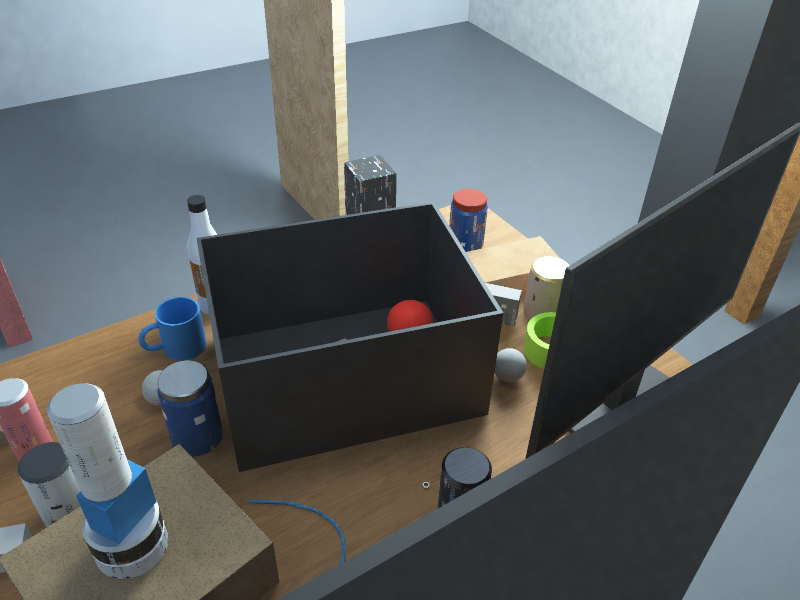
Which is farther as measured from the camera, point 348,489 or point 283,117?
point 283,117

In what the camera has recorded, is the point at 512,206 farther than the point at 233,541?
Yes

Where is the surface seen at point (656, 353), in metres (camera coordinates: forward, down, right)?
(1.140, 0.083, 0.396)

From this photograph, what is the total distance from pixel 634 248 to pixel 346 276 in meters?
0.571

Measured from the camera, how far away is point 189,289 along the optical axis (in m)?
2.493

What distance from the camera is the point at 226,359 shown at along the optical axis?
127.1 centimetres

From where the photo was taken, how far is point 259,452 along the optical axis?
3.551ft

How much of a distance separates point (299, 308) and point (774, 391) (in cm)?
77.6

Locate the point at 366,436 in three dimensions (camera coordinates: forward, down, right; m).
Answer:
(1.133, 0.210, -0.051)

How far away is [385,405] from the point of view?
110.0cm

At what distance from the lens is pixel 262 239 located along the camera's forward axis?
120.3cm

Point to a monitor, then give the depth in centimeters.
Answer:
(652, 291), 98.8 centimeters

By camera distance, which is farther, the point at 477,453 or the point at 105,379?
the point at 105,379

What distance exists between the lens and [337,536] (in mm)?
1019

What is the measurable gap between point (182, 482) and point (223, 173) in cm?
228.1

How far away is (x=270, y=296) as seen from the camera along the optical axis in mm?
1282

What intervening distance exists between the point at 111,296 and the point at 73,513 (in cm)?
164.7

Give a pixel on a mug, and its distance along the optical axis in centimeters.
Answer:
(180,335), 123.4 centimeters

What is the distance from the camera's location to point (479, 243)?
1.514 meters
